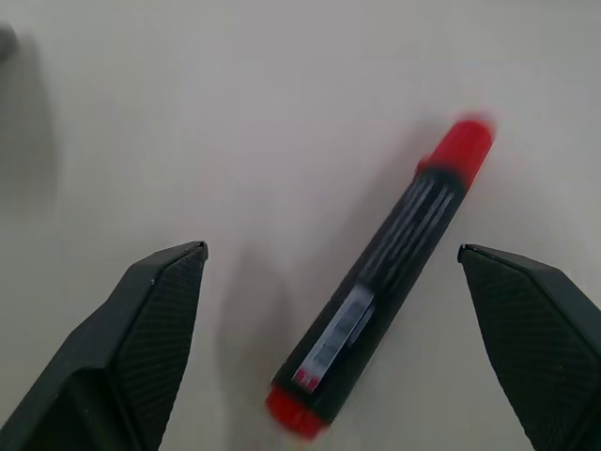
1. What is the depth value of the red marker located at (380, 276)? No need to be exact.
109 millimetres.
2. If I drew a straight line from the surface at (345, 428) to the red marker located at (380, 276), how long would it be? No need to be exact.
45 millimetres.
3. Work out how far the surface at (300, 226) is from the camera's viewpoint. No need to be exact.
132 millimetres.
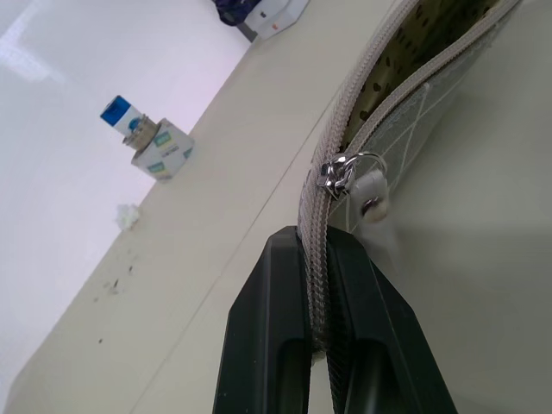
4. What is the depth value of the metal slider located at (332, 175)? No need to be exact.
80 millimetres.
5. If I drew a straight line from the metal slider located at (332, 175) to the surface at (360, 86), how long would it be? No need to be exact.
25 millimetres.
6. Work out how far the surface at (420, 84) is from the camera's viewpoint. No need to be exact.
92 millimetres.
